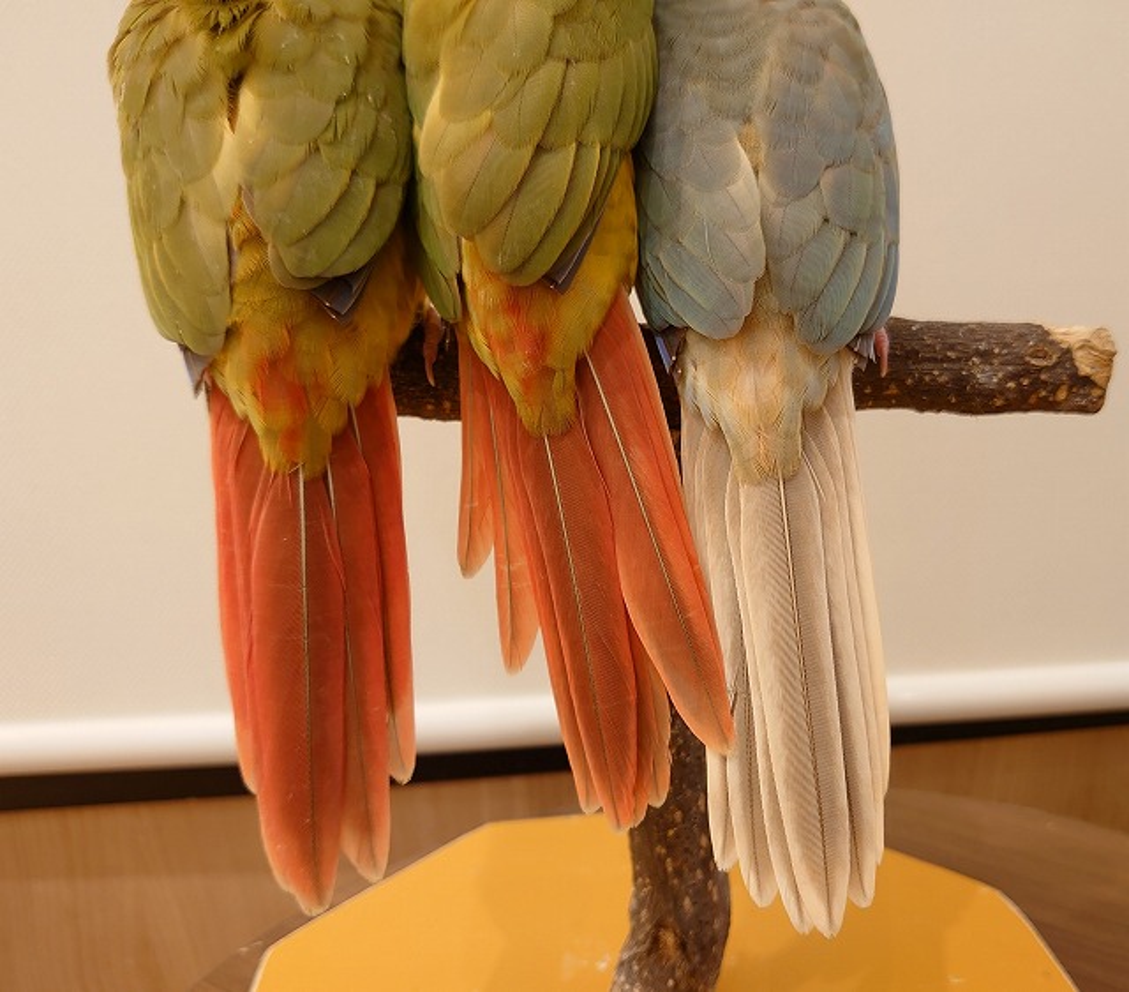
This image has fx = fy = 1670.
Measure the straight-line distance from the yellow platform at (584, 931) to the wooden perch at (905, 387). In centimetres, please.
18.2

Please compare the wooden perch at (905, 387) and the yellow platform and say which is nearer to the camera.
wooden perch

